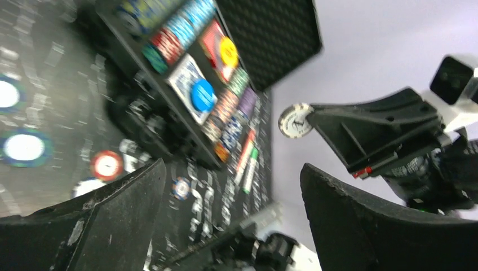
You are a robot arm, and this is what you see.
> Not the length, the width: how wide is the thin round chip seen at x=294, y=126 in millimetres?
29 millimetres
> How far is the green pen from where the picture was taken in millimetres?
682 millimetres
